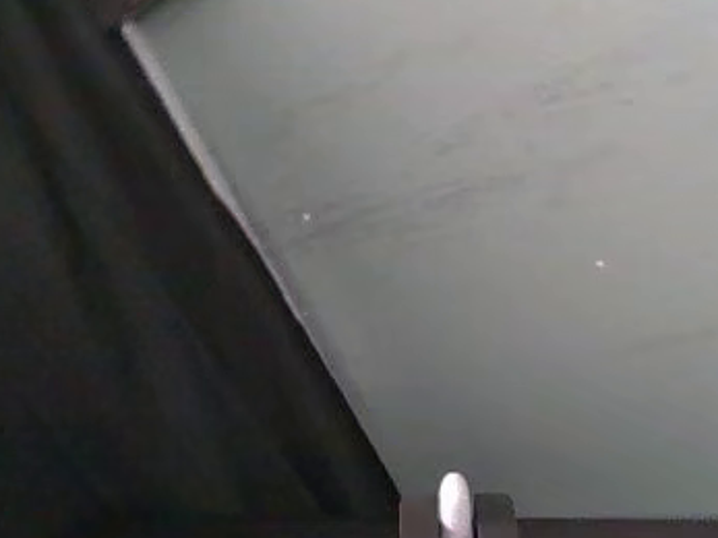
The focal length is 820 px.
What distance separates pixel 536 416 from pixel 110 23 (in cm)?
64.1

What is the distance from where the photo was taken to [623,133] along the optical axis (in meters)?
0.670

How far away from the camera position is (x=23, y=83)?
2.944 ft

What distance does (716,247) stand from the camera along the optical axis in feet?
2.204

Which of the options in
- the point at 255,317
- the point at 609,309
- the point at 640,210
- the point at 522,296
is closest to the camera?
the point at 640,210

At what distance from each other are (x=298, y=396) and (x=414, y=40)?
455 mm

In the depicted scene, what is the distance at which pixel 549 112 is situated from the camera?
700 mm

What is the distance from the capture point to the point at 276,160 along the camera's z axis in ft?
3.007

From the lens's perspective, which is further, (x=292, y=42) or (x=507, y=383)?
(x=507, y=383)

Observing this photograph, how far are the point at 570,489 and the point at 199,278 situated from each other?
0.481 m

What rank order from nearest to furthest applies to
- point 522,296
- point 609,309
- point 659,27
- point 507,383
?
point 659,27 → point 609,309 → point 522,296 → point 507,383

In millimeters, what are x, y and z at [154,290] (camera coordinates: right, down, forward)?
(-236, 24, 960)

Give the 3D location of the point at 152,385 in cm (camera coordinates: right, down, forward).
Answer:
(-23.8, 13.4, 96.7)

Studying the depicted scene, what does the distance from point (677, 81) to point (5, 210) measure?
0.693 metres

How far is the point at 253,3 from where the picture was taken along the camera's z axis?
826 millimetres

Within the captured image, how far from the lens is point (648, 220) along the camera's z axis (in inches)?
27.39

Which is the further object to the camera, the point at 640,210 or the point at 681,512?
the point at 681,512

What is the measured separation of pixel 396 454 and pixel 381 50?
1.697 feet

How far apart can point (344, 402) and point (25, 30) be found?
56.3 centimetres

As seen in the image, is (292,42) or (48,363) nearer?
(292,42)

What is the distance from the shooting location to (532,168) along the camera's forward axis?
2.415ft

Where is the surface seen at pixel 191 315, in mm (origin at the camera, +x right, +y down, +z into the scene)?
(-196, 54, 975)

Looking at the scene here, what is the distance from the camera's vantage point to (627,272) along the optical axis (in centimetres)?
73.2
